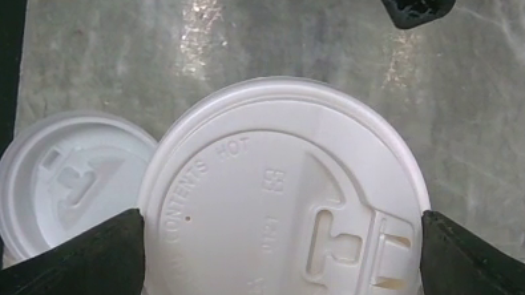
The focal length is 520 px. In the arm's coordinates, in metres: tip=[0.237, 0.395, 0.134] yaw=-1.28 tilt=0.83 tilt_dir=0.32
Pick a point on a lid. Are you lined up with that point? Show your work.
Lid: at (285, 198)
Spot straight below the gripper: (280, 223)
Error right in the picture ≈ 0.001 m
Error up in the picture ≈ 0.008 m
Picture right, in the arm's axes = (cos(yaw), sin(yaw)) = (cos(-1.28), sin(-1.28)) = (0.287, -0.958)
Picture up, in the arm's axes = (-sin(yaw), cos(yaw)) = (0.958, 0.287)
Move = error right × picture right + error up × picture up = 0.001 × (0.287, -0.958) + 0.008 × (0.958, 0.287) = (0.008, 0.001) m
Goal = tip + move = (0.237, 0.395) + (0.008, 0.001) = (0.245, 0.396) m
Distance to move = √(0.008² + 0.001²) = 0.008 m
Lined up (within 0.02 m)? 0.008 < 0.02, so yes
